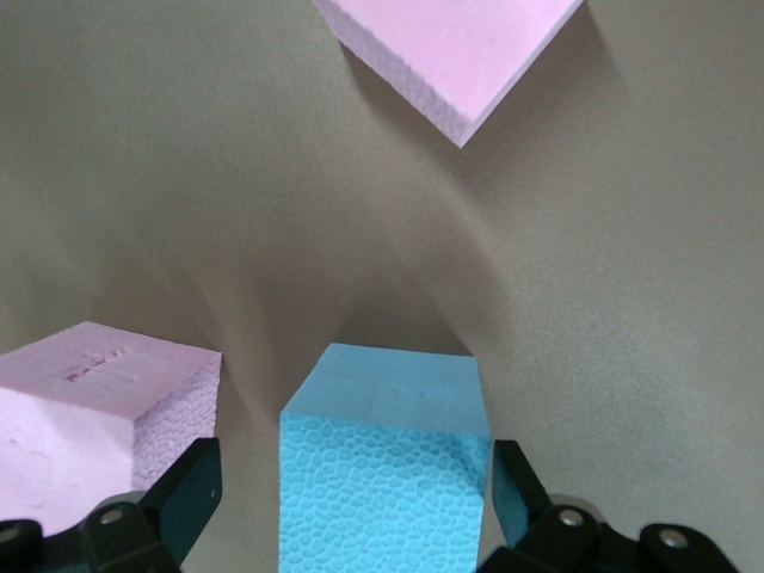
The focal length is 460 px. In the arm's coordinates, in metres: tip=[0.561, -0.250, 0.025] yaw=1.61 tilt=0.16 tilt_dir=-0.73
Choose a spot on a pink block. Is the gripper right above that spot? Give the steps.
Pink block: at (104, 405)
Where the gripper would land: (356, 466)
Offset right in the picture ≈ -0.077 m
Offset up in the picture ≈ 0.031 m
Picture right, in the arm's axes = (cos(yaw), sin(yaw)) = (cos(1.61), sin(1.61)) = (-0.039, 0.999)
Picture up, in the arm's axes = (-sin(yaw), cos(yaw)) = (-0.999, -0.039)
Move = offset right * picture right + offset up * picture up = -0.077 * (-0.039, 0.999) + 0.031 * (-0.999, -0.039) = (-0.028, -0.078) m
New position = tip + move = (0.561, -0.250) + (-0.028, -0.078) = (0.533, -0.328) m
Length of the move = sqrt((-0.028)^2 + (-0.078)^2) = 0.083 m
Lined up (within 0.02 m)? 0.083 >= 0.02, so no
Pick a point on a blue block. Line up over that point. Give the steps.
Blue block: at (386, 436)
Where the gripper would land: (356, 466)
Offset right in the picture ≈ 0.014 m
Offset up in the picture ≈ 0.029 m
Picture right, in the arm's axes = (cos(yaw), sin(yaw)) = (cos(1.61), sin(1.61)) = (-0.039, 0.999)
Picture up, in the arm's axes = (-sin(yaw), cos(yaw)) = (-0.999, -0.039)
Move = offset right * picture right + offset up * picture up = 0.014 * (-0.039, 0.999) + 0.029 * (-0.999, -0.039) = (-0.030, 0.013) m
New position = tip + move = (0.561, -0.250) + (-0.030, 0.013) = (0.531, -0.237) m
Length of the move = sqrt((-0.030)^2 + 0.013^2) = 0.033 m
Lined up to begin with (within 0.02 m)? 0.033 >= 0.02, so no
